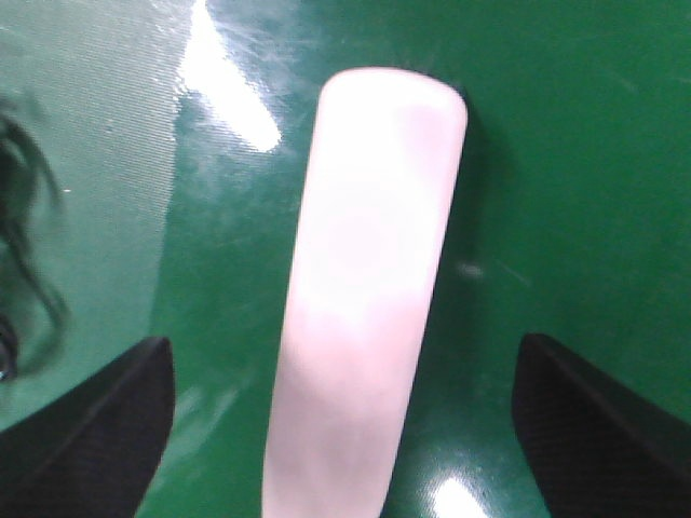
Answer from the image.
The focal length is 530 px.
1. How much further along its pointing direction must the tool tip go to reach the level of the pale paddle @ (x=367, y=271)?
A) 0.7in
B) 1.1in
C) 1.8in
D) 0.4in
B) 1.1in
